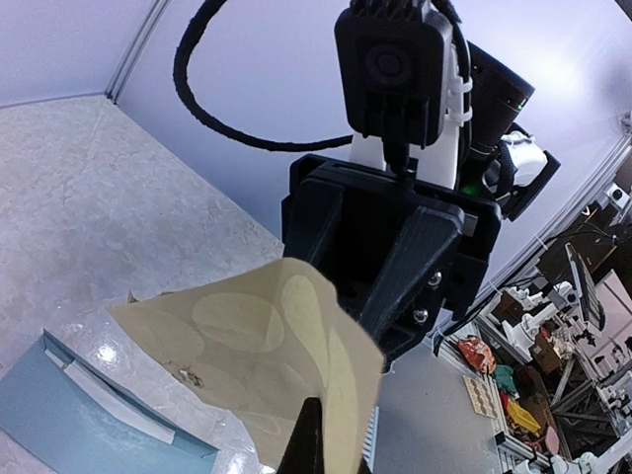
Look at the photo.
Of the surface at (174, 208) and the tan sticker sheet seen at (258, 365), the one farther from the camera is the surface at (174, 208).
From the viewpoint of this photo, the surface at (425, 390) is sixty-four centimetres away.
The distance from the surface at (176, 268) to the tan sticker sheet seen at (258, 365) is thirty-nine centimetres.
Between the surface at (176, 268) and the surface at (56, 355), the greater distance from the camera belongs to the surface at (176, 268).
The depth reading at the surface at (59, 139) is forty-eight centimetres.
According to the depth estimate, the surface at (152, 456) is twenty-six centimetres from the camera.
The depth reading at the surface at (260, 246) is sixty-six centimetres.
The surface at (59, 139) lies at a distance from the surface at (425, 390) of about eighty-four centimetres.
